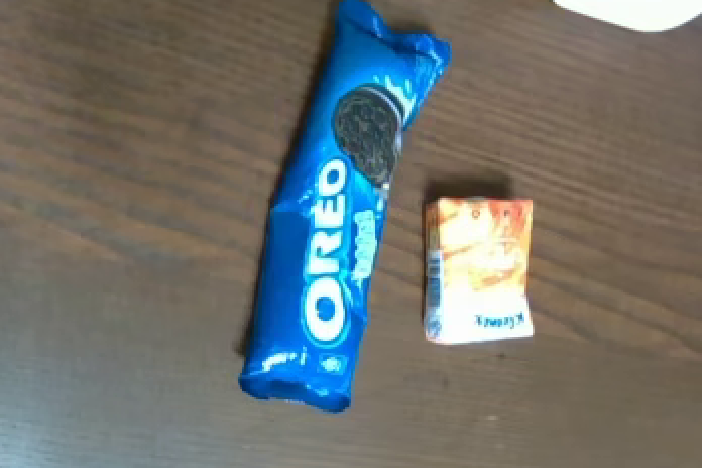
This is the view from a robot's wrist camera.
[request] What's the grasp width for the orange packet located at (479,228) in meters?
[reply] approx. 0.051 m
[request] How long is the orange packet located at (479,228) at its longest point in meters?
[reply] approx. 0.073 m
[request] Please determine how far apart the blue Oreo pack located at (384,69) and the orange packet located at (479,228) are. Measure in meters.
[reply] approx. 0.091 m
[request] Depth reading at the orange packet located at (479,228) in meters?
[reply] approx. 0.331 m
